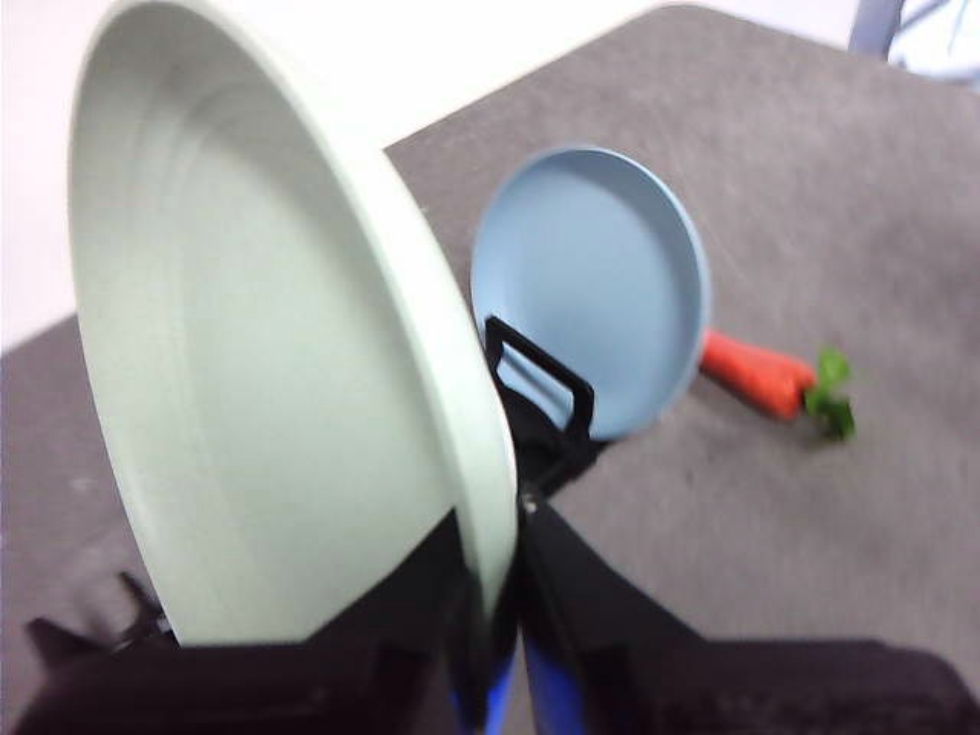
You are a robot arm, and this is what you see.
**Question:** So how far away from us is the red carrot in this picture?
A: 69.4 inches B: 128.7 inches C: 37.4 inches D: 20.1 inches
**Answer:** D

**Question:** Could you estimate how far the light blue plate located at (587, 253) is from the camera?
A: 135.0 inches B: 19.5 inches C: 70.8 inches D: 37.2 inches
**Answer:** B

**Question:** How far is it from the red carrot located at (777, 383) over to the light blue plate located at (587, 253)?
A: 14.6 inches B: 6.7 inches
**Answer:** B

